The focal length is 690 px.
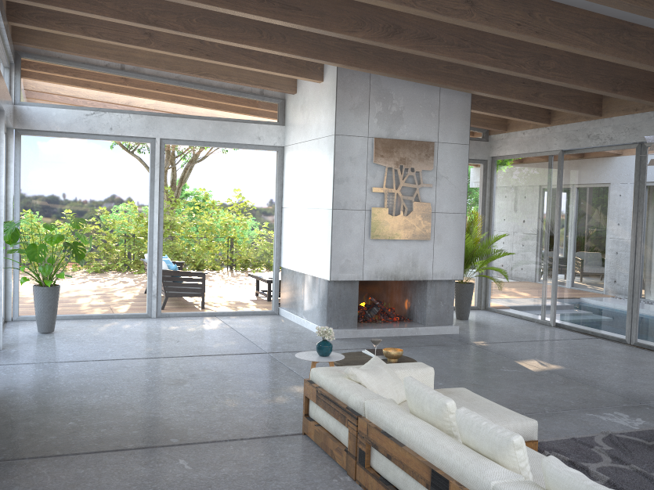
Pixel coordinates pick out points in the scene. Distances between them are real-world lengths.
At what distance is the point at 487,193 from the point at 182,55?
6145 mm

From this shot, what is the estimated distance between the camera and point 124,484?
4.18 m

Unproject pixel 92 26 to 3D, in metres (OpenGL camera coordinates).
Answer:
(-2.82, 2.63, -8.30)

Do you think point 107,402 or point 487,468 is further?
point 107,402

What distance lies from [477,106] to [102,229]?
18.7 ft

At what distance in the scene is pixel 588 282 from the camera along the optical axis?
1029 cm

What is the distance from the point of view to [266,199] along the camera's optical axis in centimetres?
1097

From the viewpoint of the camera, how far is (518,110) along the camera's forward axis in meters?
10.6

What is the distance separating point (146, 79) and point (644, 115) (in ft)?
22.7

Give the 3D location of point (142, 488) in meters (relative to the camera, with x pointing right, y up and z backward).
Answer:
(-1.10, -1.46, -4.14)

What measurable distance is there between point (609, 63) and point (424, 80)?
2191 millimetres

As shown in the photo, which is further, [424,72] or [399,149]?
[399,149]

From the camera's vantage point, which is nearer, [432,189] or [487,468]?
[487,468]

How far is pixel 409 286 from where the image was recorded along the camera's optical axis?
10317 millimetres

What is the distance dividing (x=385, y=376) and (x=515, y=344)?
4.81 meters

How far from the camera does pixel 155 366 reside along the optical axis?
7.25 m

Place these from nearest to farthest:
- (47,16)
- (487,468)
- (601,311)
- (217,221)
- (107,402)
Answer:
(487,468) → (107,402) → (47,16) → (601,311) → (217,221)

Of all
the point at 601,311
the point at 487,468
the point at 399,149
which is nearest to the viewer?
the point at 487,468

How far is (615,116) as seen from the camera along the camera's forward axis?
9627 millimetres

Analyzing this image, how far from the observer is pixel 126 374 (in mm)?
6872

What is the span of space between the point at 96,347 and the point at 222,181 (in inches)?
140

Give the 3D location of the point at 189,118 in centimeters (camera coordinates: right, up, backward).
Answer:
(-207, 190, -1039)

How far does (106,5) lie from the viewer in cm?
733
